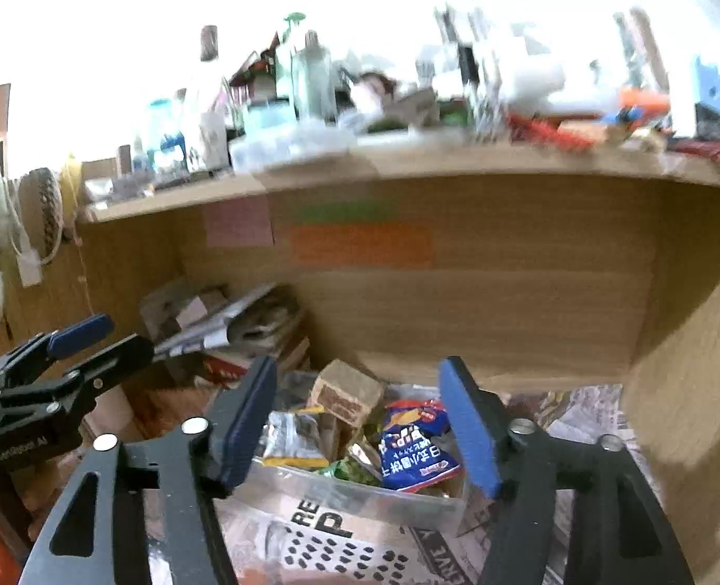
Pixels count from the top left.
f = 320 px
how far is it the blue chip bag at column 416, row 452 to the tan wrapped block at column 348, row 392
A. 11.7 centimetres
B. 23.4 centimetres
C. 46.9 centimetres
A

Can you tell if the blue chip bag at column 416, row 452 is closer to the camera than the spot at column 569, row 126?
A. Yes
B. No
B

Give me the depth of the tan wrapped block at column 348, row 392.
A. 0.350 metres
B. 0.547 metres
A

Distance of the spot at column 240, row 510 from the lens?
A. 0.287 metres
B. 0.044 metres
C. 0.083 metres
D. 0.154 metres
A

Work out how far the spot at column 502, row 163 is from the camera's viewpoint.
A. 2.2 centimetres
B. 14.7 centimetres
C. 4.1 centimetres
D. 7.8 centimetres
B

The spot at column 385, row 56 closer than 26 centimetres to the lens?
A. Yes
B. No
B

